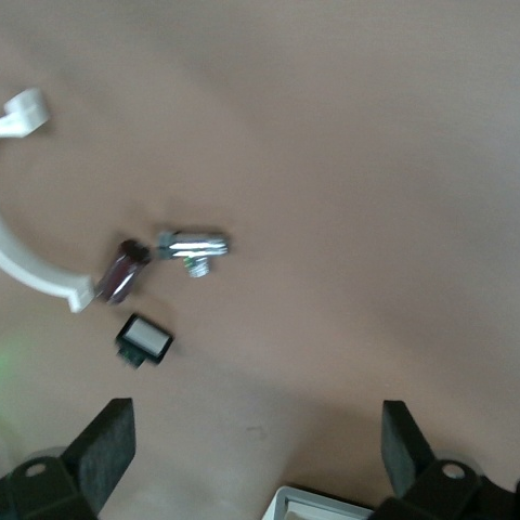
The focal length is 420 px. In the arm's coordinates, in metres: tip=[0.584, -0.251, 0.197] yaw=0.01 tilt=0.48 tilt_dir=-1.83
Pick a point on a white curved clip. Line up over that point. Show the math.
White curved clip: pixel (26, 113)
Where the gripper would land: (303, 210)
Error right in the picture ≈ -0.205 m
Error up in the picture ≈ 0.077 m
Picture right, in the arm's axes = (cos(yaw), sin(yaw)) = (cos(0.01), sin(0.01)) = (1.000, 0.010)
Picture up, in the arm's axes = (-sin(yaw), cos(yaw)) = (-0.010, 1.000)
Move = error right * picture right + error up * picture up = -0.205 * (1.000, 0.010) + 0.077 * (-0.010, 1.000) = (-0.206, 0.075) m
Target = tip + move = (0.584, -0.251) + (-0.206, 0.075) = (0.378, -0.176) m
Distance to move = sqrt((-0.206)^2 + 0.075^2) = 0.219 m
Lined up before moving (within 0.02 m)? 0.219 >= 0.02, so no
